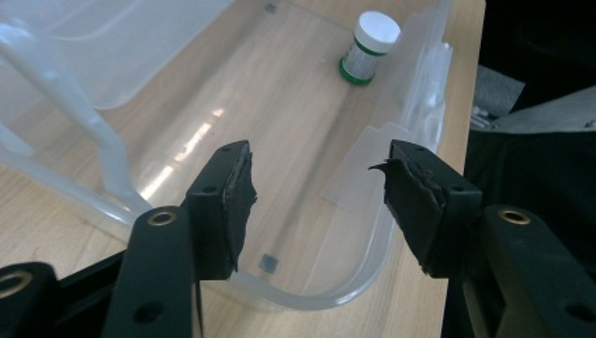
> Is pixel (274, 217) set back farther from the camera than the small white-capped bottle at (366, 47)?
No
> does pixel (186, 242) sit closer to the lens than pixel (198, 47) does
Yes
> Camera-to-pixel (343, 140) range? Measure in cm. A rough figure will do. Number only.
27
